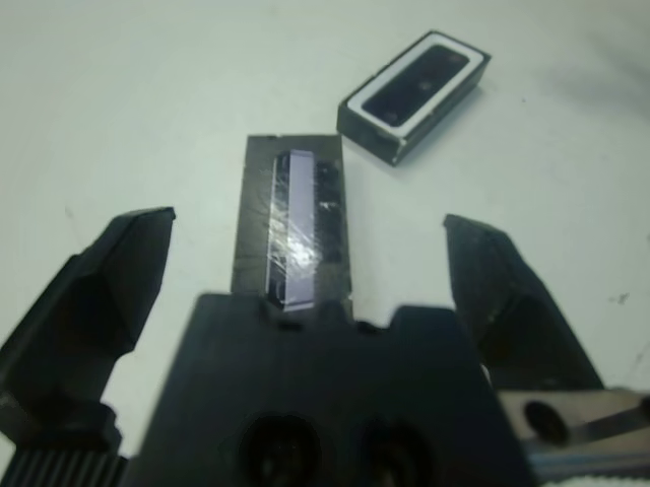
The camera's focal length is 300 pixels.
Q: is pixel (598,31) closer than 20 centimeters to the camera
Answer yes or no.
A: no
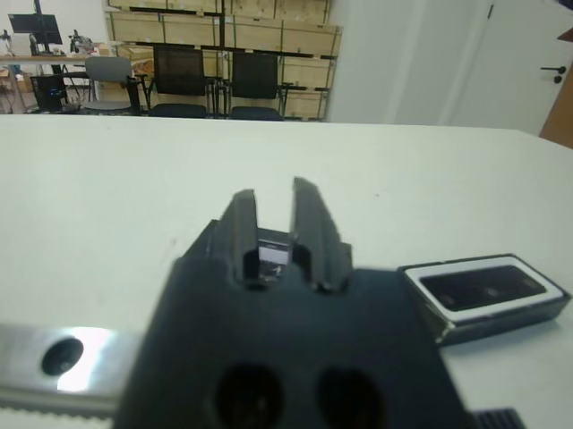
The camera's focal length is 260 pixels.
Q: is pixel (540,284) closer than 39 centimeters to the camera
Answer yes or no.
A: yes
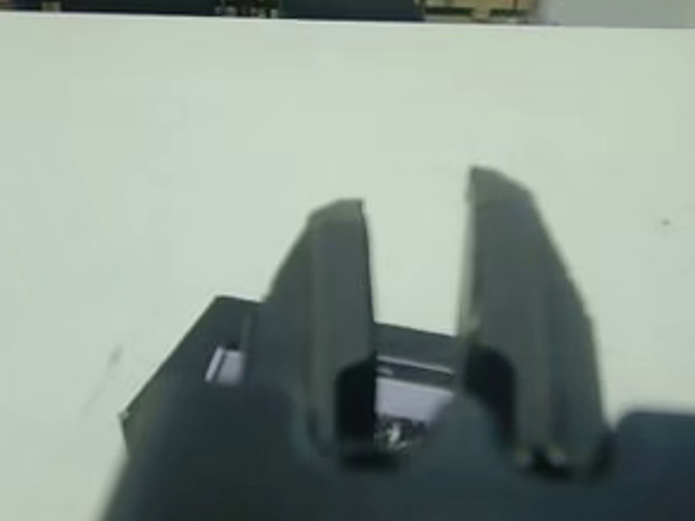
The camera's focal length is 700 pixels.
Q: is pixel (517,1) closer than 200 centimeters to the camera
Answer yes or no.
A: no
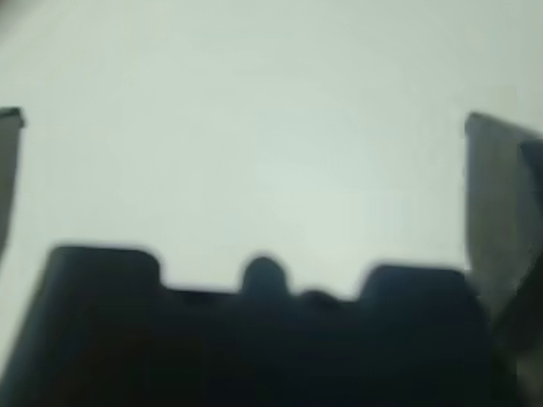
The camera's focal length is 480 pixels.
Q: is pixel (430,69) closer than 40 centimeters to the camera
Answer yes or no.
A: yes
